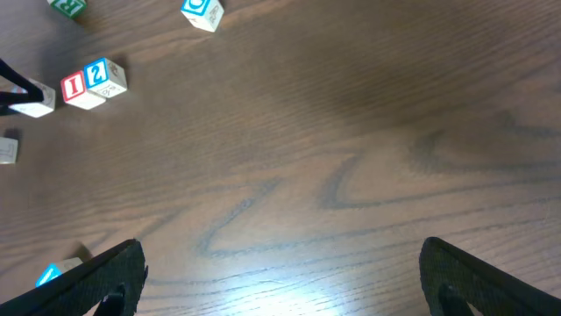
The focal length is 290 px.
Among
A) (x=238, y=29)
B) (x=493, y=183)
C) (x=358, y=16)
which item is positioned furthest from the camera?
(x=238, y=29)

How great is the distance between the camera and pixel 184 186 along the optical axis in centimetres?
30.5

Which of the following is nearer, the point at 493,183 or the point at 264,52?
the point at 493,183

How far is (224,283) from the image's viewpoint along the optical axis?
281 mm

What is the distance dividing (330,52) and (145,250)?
0.939 feet

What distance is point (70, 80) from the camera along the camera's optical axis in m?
0.317

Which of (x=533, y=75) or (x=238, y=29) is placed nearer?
(x=533, y=75)

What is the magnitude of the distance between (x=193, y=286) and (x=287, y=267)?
0.100m

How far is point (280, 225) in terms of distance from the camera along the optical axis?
0.911 ft

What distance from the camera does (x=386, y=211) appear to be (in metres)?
0.259

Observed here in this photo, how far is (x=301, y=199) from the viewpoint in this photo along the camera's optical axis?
0.277 m

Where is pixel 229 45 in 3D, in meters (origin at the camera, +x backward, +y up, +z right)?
(-0.318, 0.125, -0.055)

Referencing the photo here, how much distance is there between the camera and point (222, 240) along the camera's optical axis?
28.8 cm

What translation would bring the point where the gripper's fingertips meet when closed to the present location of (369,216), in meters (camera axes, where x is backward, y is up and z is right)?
(-0.167, -0.020, 0.084)

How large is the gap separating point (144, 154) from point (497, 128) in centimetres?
35.4

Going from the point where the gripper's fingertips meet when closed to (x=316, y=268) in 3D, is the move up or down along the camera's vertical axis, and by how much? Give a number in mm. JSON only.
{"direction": "down", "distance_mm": 69}

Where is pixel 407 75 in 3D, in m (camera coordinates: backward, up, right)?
(-0.272, 0.079, 0.124)

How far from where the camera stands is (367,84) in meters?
0.279

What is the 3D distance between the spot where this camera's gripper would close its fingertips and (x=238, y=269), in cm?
20.4

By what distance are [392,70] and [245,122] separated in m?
0.155

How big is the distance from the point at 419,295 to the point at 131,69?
1.266 feet

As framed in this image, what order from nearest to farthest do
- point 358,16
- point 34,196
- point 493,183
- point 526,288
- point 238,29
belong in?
point 526,288 < point 493,183 < point 358,16 < point 238,29 < point 34,196

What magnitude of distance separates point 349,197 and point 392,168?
48mm

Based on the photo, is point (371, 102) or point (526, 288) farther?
point (371, 102)

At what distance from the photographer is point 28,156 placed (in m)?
0.355

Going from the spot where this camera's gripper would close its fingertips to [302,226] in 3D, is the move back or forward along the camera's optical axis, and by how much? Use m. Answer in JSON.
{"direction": "forward", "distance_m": 0.178}

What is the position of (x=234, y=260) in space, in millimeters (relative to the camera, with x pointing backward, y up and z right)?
(-282, -103, -43)
